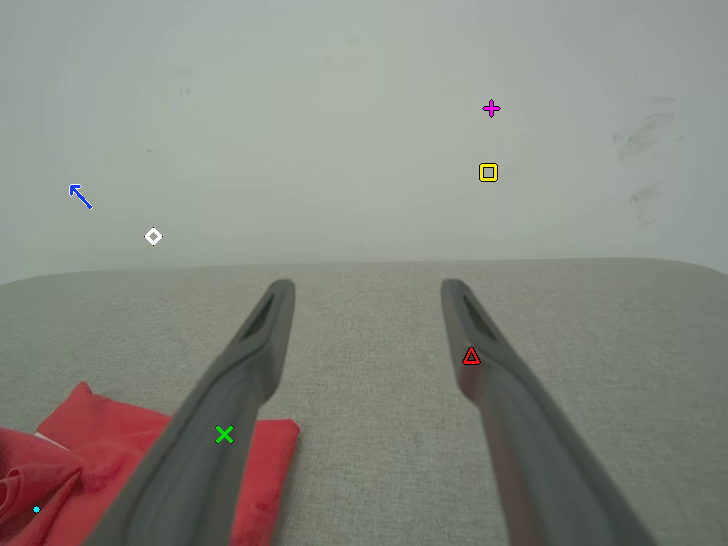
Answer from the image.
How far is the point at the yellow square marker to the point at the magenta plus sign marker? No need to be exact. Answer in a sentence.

Taking depth into account, the point at the yellow square marker and the point at the magenta plus sign marker are 10 centimetres apart.

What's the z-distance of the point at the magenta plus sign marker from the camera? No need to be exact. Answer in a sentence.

The camera is separated from the point at the magenta plus sign marker by 56 centimetres.

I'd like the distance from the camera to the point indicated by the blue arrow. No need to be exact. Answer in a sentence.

Measured from the camera, the point indicated by the blue arrow is 76 centimetres away.

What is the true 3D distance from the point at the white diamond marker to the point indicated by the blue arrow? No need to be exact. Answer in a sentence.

Taking depth into account, the point at the white diamond marker and the point indicated by the blue arrow are 20 centimetres apart.

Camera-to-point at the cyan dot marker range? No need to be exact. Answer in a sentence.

The z-distance from the camera to the point at the cyan dot marker is 18 centimetres.

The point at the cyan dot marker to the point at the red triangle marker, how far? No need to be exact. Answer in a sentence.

From the point at the cyan dot marker to the point at the red triangle marker it is 24 centimetres.

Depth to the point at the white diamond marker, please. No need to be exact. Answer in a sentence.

The point at the white diamond marker appears at a camera distance of 77 centimetres.

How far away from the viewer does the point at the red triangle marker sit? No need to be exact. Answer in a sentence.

The distance from the camera to the point at the red triangle marker is 8 centimetres.

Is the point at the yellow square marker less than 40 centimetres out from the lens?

no

